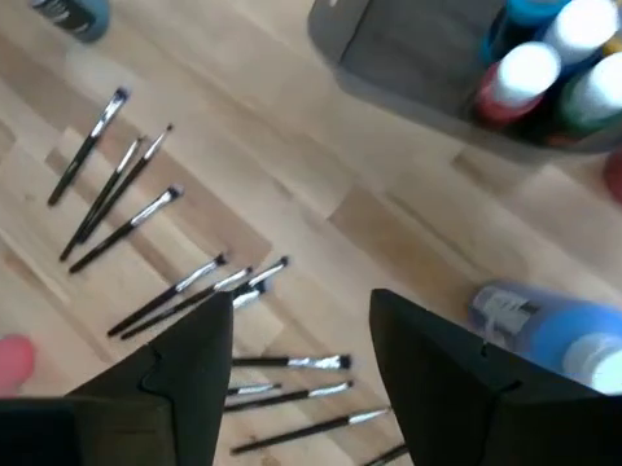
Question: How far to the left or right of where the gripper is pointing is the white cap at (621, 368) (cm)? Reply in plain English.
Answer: Measured sideways from the fingers, the position of the white cap at (621, 368) is 11.7 cm right.

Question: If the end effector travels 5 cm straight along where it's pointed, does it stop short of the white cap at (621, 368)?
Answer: No

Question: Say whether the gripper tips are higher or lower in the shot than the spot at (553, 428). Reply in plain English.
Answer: In the shot, the gripper tips appear higher than the spot at (553, 428).

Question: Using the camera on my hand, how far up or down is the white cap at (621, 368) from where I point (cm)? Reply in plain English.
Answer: In the eye-in-hand camera, the up/down gap between the gripper's aim and the white cap at (621, 368) is 4.3 cm down.

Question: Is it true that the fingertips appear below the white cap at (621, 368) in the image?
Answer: No.

